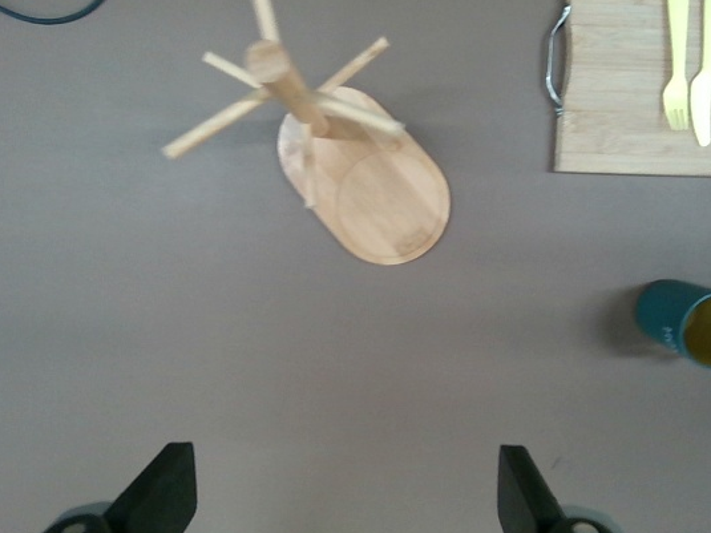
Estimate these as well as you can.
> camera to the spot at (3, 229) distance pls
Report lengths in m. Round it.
0.61
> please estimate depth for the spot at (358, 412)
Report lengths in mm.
629
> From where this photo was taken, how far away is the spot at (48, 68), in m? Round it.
0.59
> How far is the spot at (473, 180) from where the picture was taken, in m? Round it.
0.59
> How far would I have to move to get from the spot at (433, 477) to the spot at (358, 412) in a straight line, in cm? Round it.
13
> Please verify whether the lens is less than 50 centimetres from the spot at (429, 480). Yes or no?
No.
